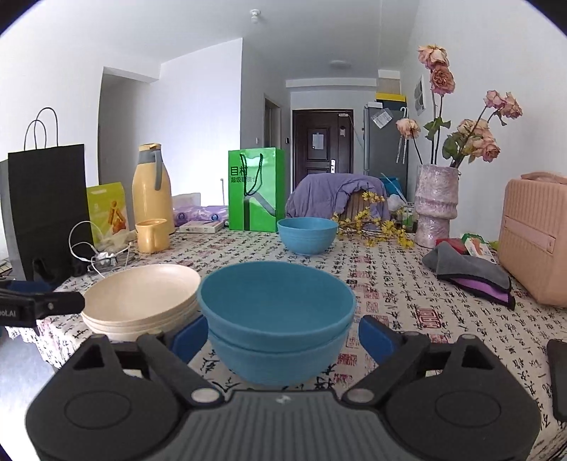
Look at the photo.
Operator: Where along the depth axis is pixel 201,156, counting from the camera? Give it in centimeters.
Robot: 305.0
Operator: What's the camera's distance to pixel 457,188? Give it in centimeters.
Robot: 61.2
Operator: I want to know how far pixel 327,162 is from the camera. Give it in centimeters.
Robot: 480.8
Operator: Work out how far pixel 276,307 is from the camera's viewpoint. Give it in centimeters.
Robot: 27.8
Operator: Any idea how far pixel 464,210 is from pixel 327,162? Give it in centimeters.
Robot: 396.3
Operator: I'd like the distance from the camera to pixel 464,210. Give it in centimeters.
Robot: 116.6
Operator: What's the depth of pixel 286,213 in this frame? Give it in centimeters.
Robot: 150.7
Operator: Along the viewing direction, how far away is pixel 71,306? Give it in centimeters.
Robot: 15.8
